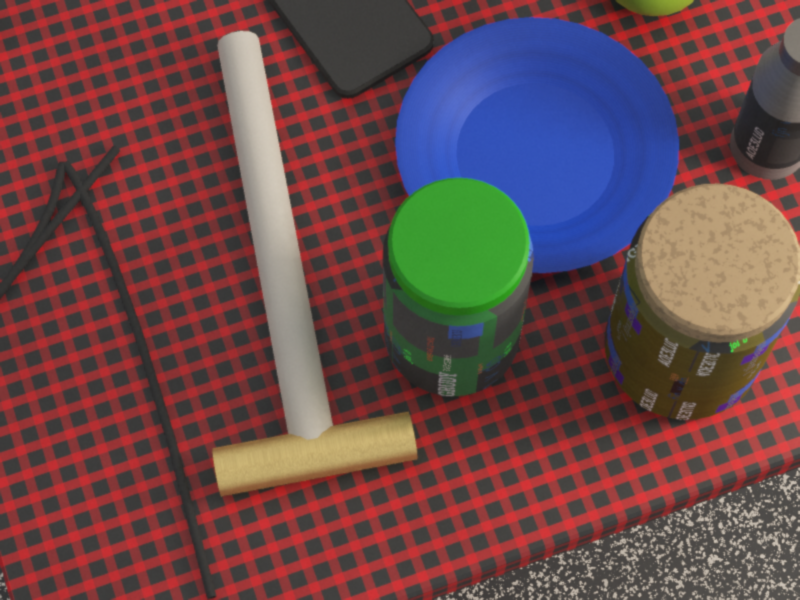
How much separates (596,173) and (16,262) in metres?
0.343

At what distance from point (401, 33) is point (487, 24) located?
0.174 ft

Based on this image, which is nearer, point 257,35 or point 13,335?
point 13,335

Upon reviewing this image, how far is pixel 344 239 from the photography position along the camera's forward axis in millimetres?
1090

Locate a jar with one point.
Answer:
(455, 285)

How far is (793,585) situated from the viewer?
182.6cm

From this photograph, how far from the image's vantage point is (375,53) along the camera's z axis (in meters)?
1.125

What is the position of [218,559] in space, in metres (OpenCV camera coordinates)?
(-0.100, 0.142, 1.021)

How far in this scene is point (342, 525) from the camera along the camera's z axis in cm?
102.8

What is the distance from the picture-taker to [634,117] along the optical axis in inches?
43.53

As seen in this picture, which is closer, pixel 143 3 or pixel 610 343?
pixel 610 343

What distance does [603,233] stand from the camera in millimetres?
1076

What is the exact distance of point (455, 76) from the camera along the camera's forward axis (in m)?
1.113

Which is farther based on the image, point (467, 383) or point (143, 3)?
point (143, 3)

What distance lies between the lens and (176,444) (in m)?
1.040

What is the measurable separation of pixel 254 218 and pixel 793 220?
31.6 cm

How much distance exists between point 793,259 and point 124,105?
419 millimetres

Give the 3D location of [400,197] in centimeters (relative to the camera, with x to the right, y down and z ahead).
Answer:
(0.0, -6.1, 109.9)
